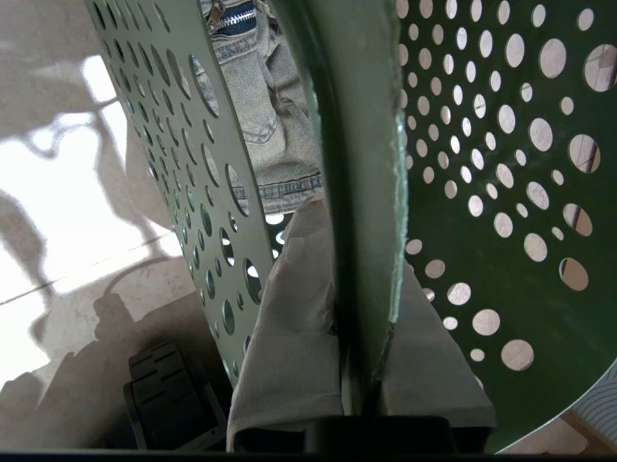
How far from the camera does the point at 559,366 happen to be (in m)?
0.211

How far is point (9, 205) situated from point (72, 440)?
296 millimetres

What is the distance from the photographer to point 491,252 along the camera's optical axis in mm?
258

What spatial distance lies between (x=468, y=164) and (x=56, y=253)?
38.3 centimetres

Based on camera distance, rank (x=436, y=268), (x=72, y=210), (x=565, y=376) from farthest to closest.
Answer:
(x=72, y=210)
(x=436, y=268)
(x=565, y=376)

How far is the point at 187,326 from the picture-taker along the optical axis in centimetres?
50.5

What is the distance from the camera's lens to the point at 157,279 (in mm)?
468

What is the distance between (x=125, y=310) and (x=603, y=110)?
18.07 inches

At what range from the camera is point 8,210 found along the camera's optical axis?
1.204ft

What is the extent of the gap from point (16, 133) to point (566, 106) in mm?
404

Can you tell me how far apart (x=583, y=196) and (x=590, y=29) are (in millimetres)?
77

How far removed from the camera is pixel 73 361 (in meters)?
0.449

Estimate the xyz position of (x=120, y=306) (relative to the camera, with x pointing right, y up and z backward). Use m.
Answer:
(-0.211, -0.084, -0.458)

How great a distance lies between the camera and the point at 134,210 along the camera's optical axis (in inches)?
16.58

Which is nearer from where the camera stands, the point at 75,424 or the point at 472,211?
the point at 472,211

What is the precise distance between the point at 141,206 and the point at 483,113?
0.330 meters

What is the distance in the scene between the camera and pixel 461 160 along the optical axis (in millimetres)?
273

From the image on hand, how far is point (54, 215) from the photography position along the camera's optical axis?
39.0 cm

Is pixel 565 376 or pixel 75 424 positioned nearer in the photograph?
pixel 565 376

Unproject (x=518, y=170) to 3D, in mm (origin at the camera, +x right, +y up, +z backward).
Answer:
(119, 35, -239)

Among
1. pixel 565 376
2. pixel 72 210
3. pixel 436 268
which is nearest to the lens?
pixel 565 376

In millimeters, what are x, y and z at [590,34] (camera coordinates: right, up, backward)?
(131, 91, -196)

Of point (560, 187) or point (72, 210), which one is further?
point (72, 210)
